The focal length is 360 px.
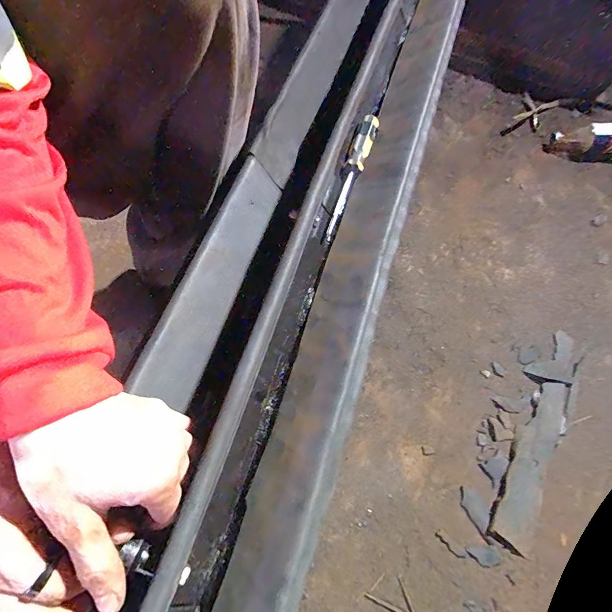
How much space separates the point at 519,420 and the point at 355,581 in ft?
1.188

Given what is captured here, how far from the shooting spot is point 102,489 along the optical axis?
19.8 cm

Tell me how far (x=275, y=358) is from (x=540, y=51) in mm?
1139

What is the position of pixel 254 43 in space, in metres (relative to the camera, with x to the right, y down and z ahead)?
(-0.045, -0.225, 0.307)

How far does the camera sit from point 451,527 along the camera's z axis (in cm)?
53.3

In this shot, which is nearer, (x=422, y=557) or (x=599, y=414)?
(x=422, y=557)

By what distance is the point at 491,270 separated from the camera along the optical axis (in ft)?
2.336

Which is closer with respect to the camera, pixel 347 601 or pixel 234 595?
pixel 234 595

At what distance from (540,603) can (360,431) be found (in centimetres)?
33.4

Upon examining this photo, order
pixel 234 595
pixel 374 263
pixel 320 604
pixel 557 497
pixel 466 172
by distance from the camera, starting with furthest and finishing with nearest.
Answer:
pixel 466 172
pixel 557 497
pixel 320 604
pixel 374 263
pixel 234 595

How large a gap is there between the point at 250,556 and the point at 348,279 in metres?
0.248

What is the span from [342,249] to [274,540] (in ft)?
0.882

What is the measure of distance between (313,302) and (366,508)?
0.358 meters

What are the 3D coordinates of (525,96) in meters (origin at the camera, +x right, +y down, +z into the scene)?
(0.539, -0.514, 0.881)

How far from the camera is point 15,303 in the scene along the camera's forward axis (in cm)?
19.9

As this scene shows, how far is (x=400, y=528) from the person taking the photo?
0.528 metres

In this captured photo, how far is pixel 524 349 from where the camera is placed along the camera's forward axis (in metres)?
0.647

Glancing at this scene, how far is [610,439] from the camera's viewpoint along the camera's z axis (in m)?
0.597

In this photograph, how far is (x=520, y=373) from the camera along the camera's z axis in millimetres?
632

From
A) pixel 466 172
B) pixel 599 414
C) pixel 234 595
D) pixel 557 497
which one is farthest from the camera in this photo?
pixel 466 172

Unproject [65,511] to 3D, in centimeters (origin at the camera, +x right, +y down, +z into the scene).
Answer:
(-13.1, 11.2, 19.5)

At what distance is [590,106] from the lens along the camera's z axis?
3.001ft
